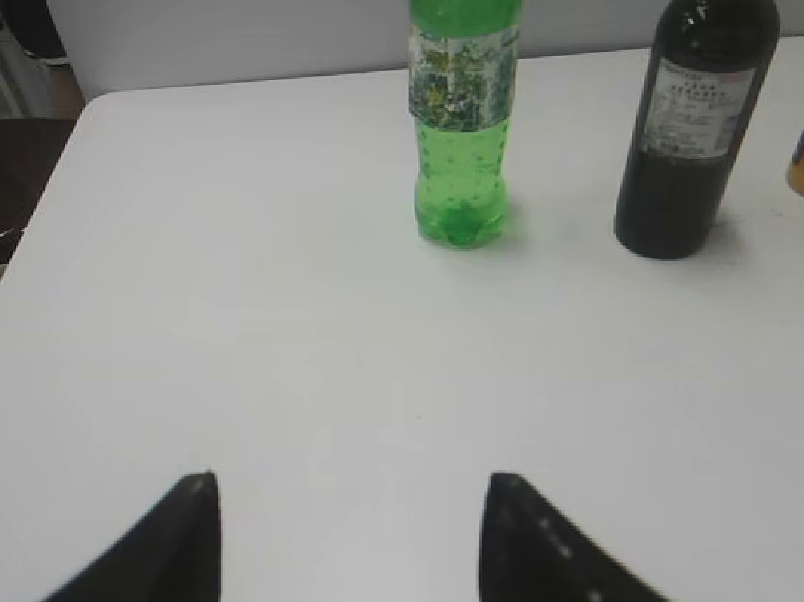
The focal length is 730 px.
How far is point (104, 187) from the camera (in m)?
0.52
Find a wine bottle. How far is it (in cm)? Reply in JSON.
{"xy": [714, 45], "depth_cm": 33.8}
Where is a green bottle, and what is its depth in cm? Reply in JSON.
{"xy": [465, 40], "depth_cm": 35.3}
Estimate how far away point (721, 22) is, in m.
0.34
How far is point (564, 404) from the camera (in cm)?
36.8
